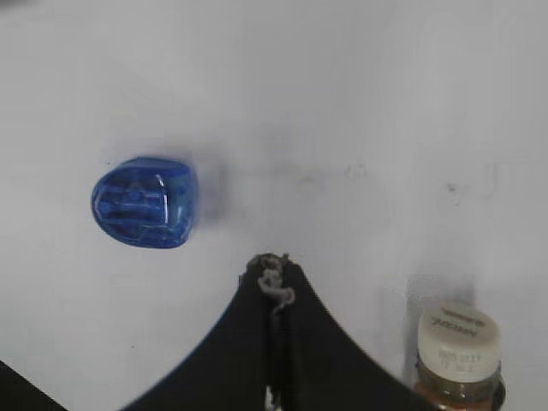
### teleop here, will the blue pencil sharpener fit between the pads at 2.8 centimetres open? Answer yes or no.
no

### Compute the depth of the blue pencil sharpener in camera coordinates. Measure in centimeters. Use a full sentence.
The blue pencil sharpener has a depth from the camera of 17.7 centimetres.

